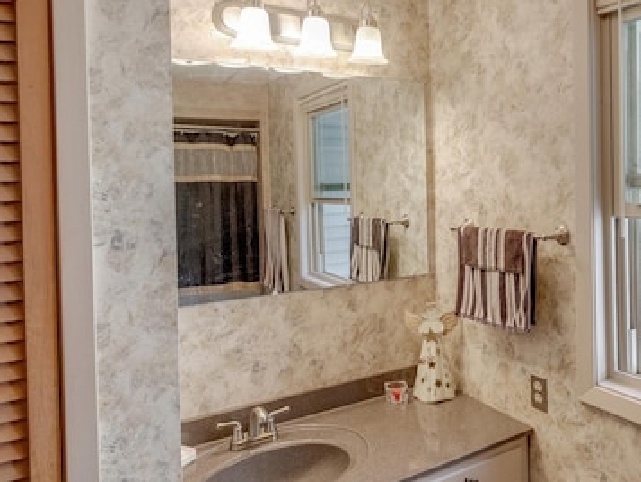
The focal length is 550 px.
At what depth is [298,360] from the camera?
6.56 feet

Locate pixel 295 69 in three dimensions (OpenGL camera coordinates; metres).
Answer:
(-0.07, 0.60, -1.98)

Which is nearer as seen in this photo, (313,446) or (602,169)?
(602,169)

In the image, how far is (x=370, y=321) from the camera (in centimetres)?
212

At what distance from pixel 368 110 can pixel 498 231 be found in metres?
0.69

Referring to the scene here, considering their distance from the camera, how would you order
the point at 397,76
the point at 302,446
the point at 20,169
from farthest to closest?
the point at 397,76 → the point at 302,446 → the point at 20,169

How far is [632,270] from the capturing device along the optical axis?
1.53 meters

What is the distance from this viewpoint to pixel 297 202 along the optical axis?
6.44 ft

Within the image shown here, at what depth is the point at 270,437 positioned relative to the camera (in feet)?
6.02

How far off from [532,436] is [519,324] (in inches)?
16.9

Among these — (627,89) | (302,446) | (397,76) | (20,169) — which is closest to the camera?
(20,169)

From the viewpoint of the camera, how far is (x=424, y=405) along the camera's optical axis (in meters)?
2.05

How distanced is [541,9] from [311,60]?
0.81m

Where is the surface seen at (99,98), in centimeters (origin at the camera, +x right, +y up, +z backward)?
(-41, 27, -113)

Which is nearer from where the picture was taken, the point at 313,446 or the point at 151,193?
the point at 151,193

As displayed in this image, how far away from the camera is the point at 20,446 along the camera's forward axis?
3.52 ft

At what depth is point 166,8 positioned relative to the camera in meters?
1.18

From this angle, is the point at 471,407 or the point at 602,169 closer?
the point at 602,169

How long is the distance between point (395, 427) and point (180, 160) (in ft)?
3.71

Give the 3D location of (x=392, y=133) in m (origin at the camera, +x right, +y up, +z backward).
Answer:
(0.30, 0.42, -2.16)

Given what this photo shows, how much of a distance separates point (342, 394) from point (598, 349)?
0.94 metres

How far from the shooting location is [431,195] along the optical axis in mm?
2245

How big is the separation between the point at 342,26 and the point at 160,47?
3.44 feet
